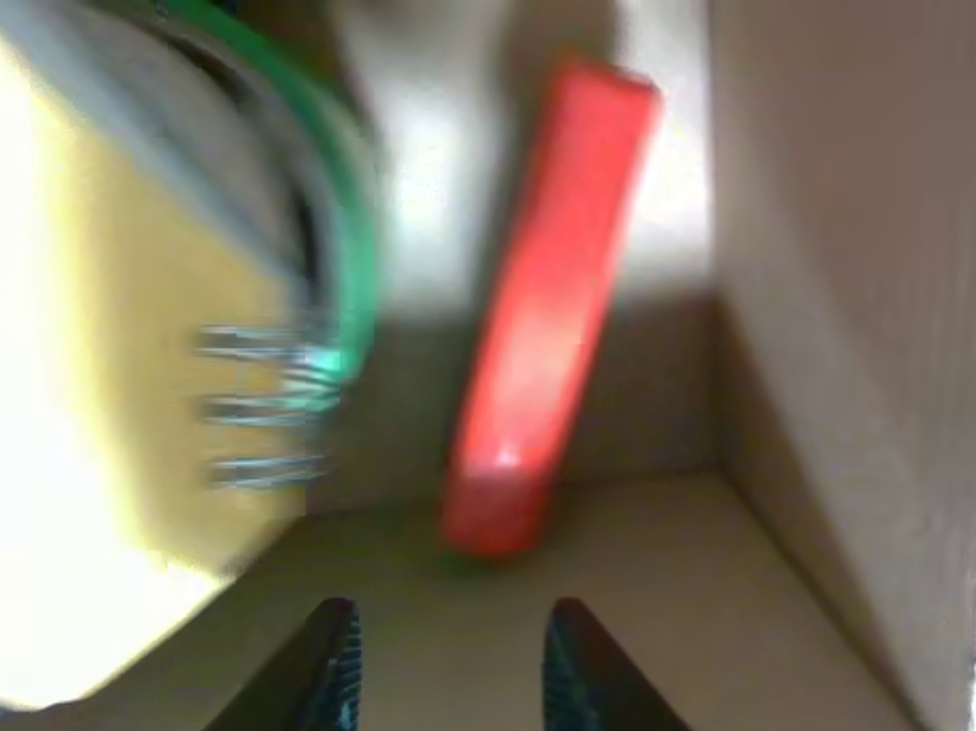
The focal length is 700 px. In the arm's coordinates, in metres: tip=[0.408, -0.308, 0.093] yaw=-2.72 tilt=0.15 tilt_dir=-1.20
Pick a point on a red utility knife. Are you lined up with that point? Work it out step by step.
Red utility knife: at (603, 104)
Spot straight below the gripper: (442, 401)
Error right in the image ≈ 0.030 m
Error up in the image ≈ 0.073 m
Image right, in the arm's axes = (cos(yaw), sin(yaw)) = (cos(-2.72), sin(-2.72)) = (-0.912, -0.409)
Image up, in the arm's axes = (-sin(yaw), cos(yaw)) = (0.409, -0.912)
Move = error right × image right + error up × image up = 0.030 × (-0.912, -0.409) + 0.073 × (0.409, -0.912) = (0.002, -0.079) m
New position = tip + move = (0.408, -0.308) + (0.002, -0.079) = (0.410, -0.387) m
Length of the move = √(0.002² + (-0.079)²) = 0.079 m
Lined up (within 0.02 m)? 0.079 ≥ 0.02, so no
